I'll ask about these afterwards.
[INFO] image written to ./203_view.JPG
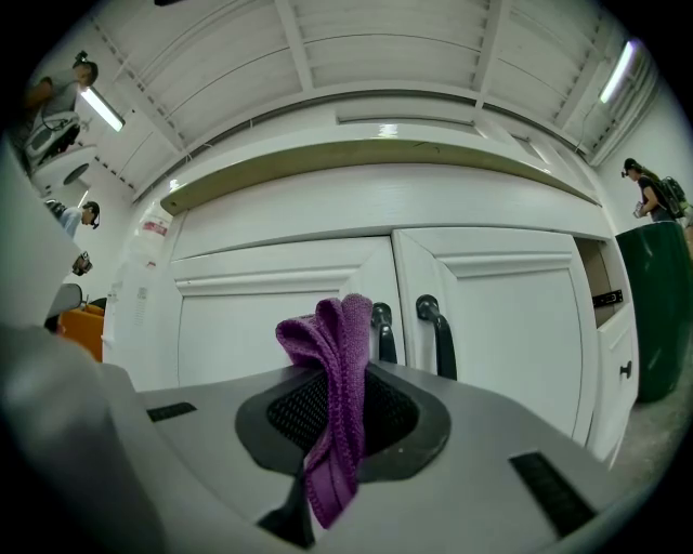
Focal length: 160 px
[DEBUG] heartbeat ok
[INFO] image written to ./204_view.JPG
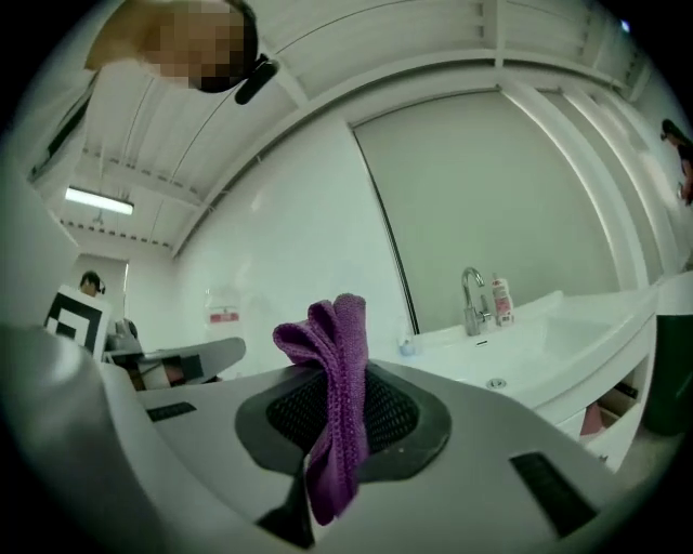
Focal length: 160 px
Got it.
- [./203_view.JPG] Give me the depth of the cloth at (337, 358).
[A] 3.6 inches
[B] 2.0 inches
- A
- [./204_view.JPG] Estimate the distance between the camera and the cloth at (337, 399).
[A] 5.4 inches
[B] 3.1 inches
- B
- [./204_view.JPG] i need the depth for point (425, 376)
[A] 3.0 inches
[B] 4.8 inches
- A
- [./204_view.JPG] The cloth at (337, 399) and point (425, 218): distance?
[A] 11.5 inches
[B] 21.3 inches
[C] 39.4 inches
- C
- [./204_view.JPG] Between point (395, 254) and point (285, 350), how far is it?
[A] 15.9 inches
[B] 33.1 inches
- B
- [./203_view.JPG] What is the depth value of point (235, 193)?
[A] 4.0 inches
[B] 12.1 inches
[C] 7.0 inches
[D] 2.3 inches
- C
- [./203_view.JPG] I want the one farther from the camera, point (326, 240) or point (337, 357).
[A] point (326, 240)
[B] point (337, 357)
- A
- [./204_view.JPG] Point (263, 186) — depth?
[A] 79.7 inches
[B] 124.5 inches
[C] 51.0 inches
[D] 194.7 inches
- C
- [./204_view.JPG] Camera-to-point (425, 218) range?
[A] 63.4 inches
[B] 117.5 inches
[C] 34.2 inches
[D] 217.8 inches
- C
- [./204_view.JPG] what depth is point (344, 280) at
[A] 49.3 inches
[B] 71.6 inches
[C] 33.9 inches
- C
